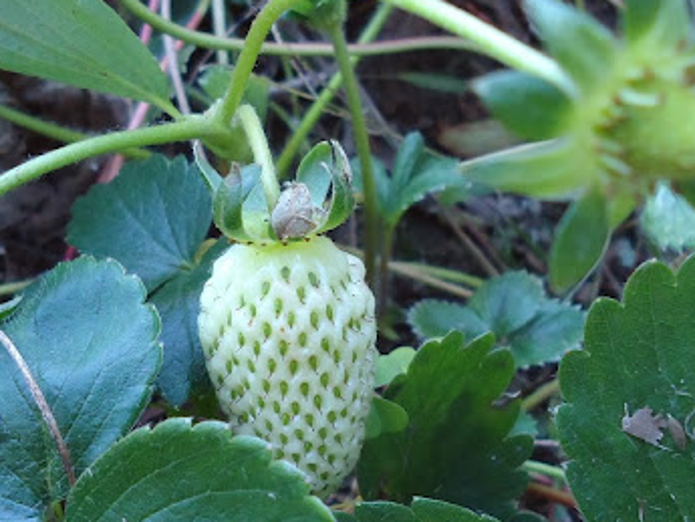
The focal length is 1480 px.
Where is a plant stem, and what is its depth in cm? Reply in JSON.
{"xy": [401, 1], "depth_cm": 15.4}
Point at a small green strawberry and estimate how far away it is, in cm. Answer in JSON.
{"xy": [291, 323], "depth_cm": 16.5}
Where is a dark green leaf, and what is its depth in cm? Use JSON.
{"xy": [5, 19], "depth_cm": 17.8}
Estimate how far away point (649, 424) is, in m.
0.165
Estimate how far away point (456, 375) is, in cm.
18.6
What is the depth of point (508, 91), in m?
0.133
